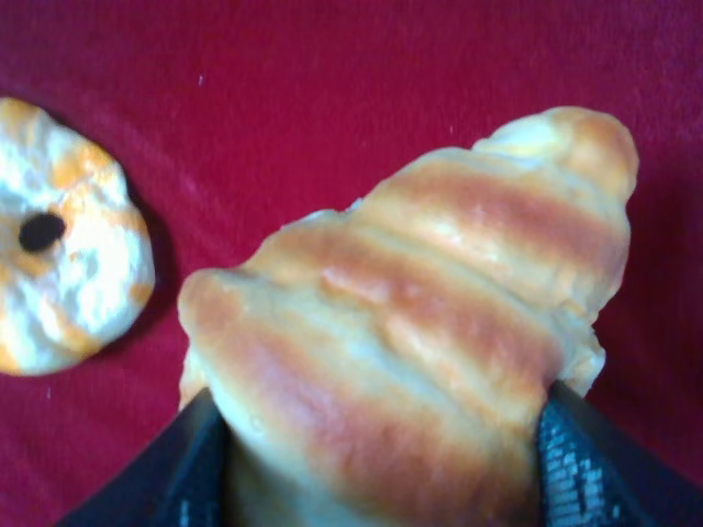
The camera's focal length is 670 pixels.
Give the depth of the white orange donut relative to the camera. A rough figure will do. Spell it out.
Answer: two hundred sixty millimetres
